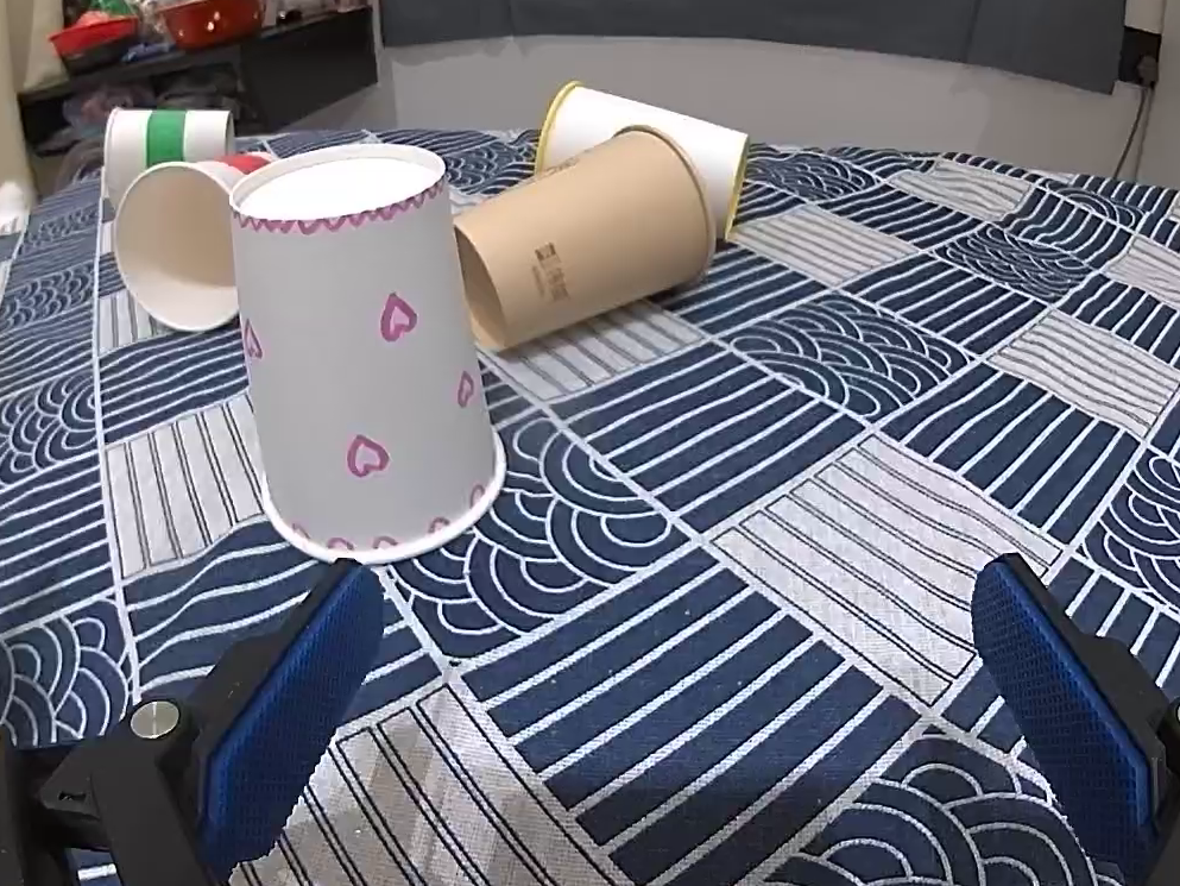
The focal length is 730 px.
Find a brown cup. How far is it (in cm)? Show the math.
Pixel: (613, 225)
Opposite edges: (555, 167), (607, 310)
Apparent size = sqrt((607 - 555)^2 + (310 - 167)^2) = 152 px
Actual size ≈ 5.5 cm
Distance = focal length * actual size / apparent size = 730 * 5.5 / 152 = 26.4 cm
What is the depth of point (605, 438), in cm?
22.4
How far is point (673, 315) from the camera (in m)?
0.290
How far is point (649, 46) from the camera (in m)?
1.008
